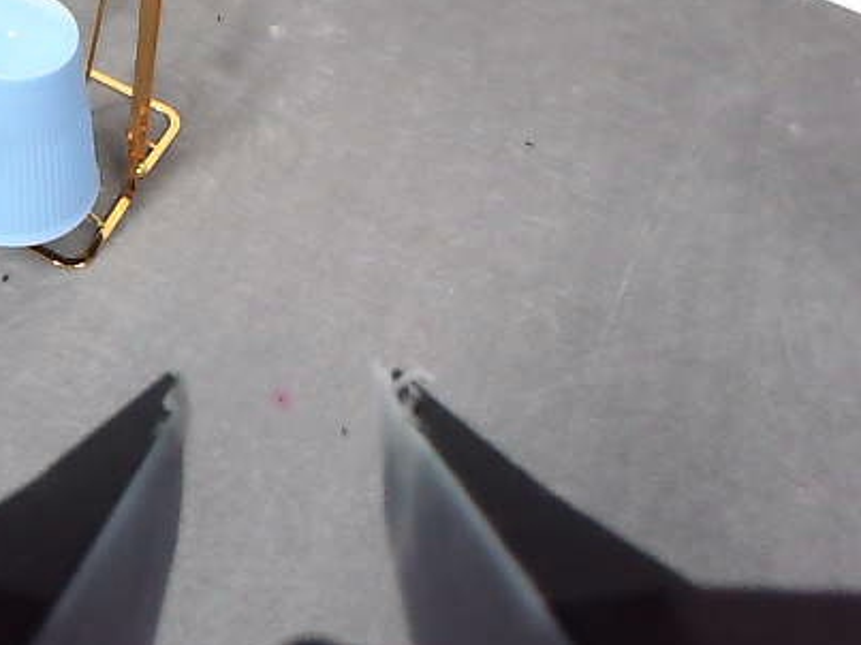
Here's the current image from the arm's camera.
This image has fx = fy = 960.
Is the gripper more to the left than the cup at pixel (13,154) is?
A) No B) Yes
A) No
how far is the cup at pixel (13,154) in front of gripper along the direction its pointing
A) 0.158 m B) 0.303 m C) 0.581 m
B) 0.303 m
